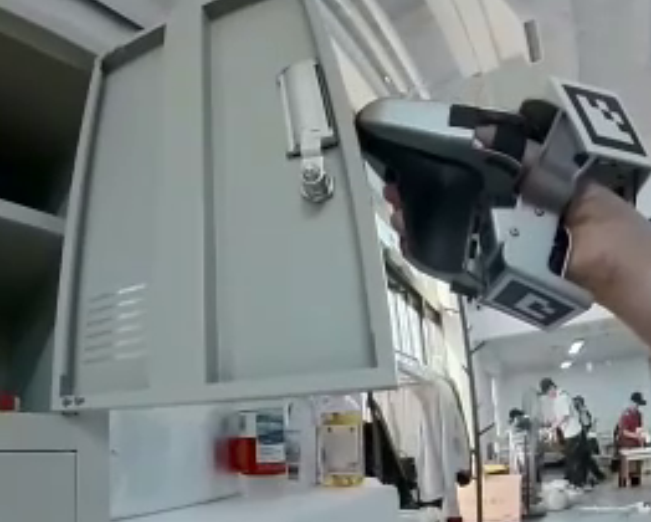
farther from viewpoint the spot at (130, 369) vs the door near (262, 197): The door near (262, 197)
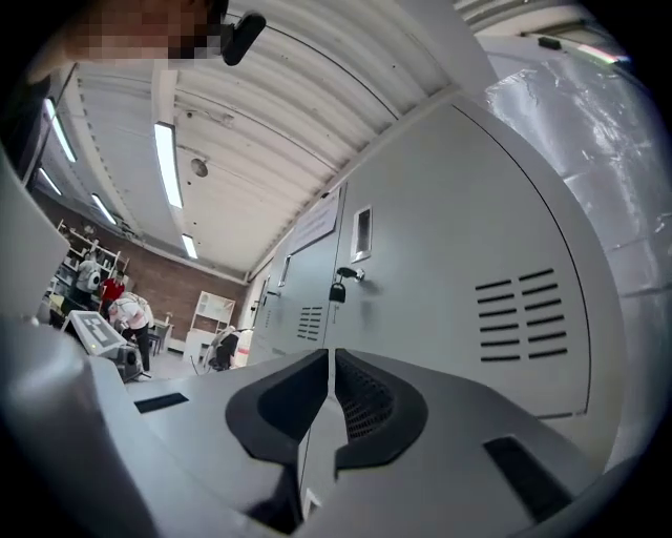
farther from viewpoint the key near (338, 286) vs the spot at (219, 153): The spot at (219, 153)
